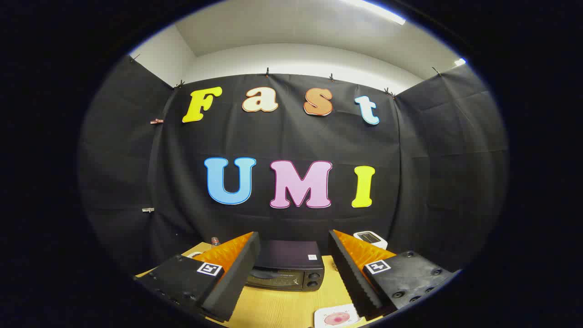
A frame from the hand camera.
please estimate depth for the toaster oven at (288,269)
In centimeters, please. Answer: roughly 38.6 cm
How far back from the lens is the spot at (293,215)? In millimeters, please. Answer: roughly 777 mm
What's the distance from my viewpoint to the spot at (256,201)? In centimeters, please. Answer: roughly 77.4 cm
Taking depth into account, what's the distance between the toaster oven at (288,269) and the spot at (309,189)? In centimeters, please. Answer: roughly 50.3 cm
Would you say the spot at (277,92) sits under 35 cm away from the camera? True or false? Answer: false
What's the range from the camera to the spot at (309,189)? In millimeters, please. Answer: roughly 802 mm
